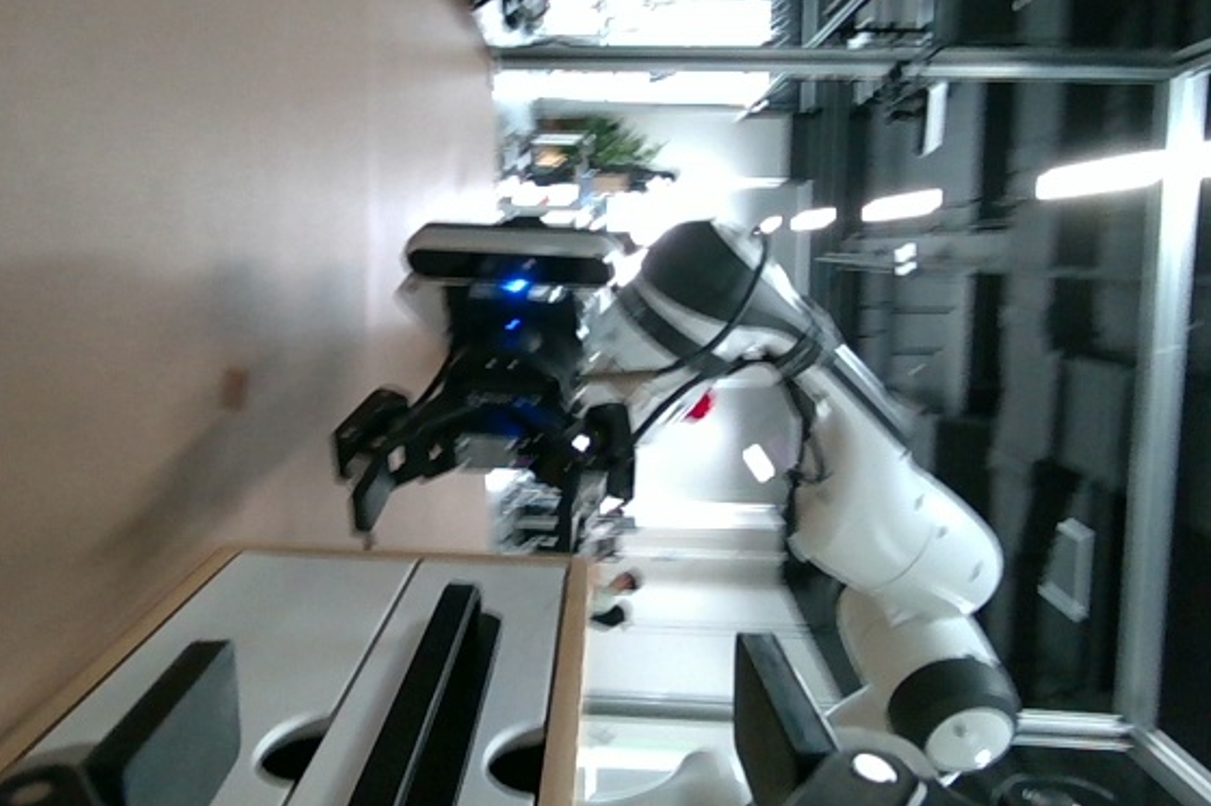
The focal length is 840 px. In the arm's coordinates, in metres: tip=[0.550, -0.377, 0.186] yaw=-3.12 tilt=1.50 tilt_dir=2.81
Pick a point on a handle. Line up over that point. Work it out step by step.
Handle: at (419, 716)
Where the gripper would land: left of the picture
Gap right in the picture ≈ 0.073 m
Gap up in the picture ≈ -0.107 m
Picture right, in the arm's axes = (cos(yaw), sin(yaw)) = (cos(-3.12), sin(-3.12)) = (-1.000, -0.022)
Picture up, in the arm's axes = (-sin(yaw), cos(yaw)) = (0.022, -1.000)
Move = gap right × picture right + gap up × picture up = 0.073 × (-1.000, -0.022) + (-0.107) × (0.022, -1.000) = (-0.075, 0.105) m
Target = tip + move = (0.550, -0.377) + (-0.075, 0.105) = (0.475, -0.272) m
Length of the move = √((-0.075)² + 0.105²) = 0.129 m
Lined up before moving (within 0.02 m)? 0.129 ≥ 0.02, so no
